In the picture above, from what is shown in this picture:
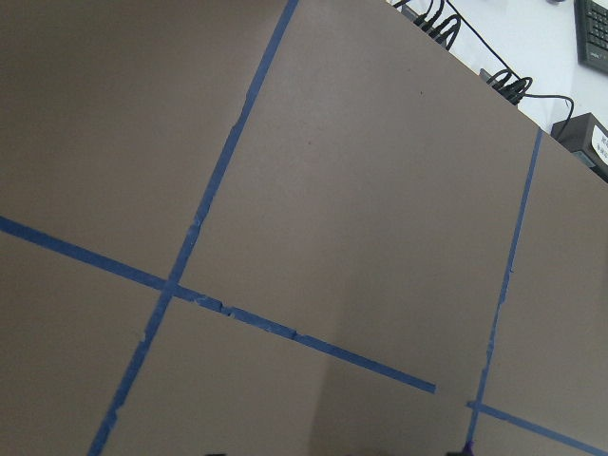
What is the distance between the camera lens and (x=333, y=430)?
1.434ft

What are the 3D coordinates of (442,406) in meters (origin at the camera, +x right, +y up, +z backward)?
(0.158, -0.201, -0.506)

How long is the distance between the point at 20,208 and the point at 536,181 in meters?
0.62

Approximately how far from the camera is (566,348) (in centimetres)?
62.5

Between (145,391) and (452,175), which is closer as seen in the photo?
(145,391)

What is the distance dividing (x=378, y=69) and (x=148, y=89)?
26.0 centimetres

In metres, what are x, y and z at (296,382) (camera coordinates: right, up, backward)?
(-0.007, -0.145, -0.423)

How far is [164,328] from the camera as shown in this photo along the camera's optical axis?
37.0 centimetres

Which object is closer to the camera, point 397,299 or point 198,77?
point 198,77

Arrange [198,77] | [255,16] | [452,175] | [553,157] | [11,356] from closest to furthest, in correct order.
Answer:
[11,356] < [198,77] < [255,16] < [452,175] < [553,157]

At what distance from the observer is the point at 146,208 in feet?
1.22

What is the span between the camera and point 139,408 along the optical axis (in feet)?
1.16

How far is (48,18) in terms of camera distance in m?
0.35

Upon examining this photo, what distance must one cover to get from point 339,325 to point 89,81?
0.32m

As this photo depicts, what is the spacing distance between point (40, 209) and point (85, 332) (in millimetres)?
100

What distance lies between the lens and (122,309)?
14.01 inches

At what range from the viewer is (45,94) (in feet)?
1.13

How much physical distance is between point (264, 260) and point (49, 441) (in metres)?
0.22

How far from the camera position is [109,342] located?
0.35 metres

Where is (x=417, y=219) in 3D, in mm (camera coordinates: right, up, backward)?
(132, 12, -514)

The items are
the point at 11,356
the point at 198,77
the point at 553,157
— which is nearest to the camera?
the point at 11,356

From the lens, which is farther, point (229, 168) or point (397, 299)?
point (397, 299)

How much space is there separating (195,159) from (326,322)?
20.3cm
